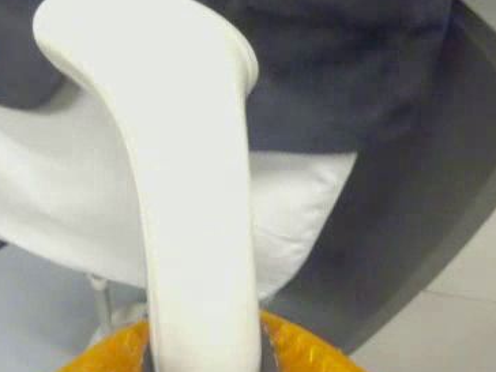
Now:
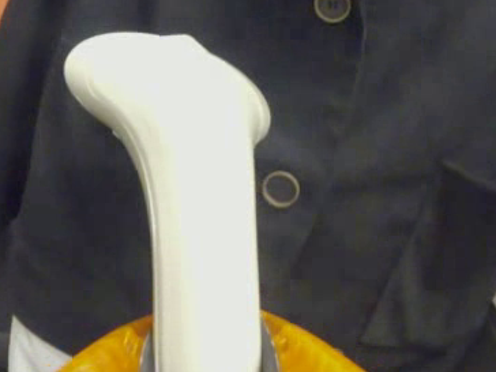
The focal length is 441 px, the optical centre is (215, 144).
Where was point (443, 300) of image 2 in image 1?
out of view
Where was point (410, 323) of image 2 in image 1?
out of view
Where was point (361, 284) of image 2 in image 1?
out of view
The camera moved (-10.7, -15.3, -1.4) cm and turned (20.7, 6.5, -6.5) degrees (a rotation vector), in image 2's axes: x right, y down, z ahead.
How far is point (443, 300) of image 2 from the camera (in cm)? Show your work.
Match in image 1: out of view, so can't triangulate
Depth by eye ≈ 24.4 cm
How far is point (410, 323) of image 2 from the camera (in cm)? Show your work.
Match in image 1: out of view, so can't triangulate
Depth by eye ≈ 24.7 cm
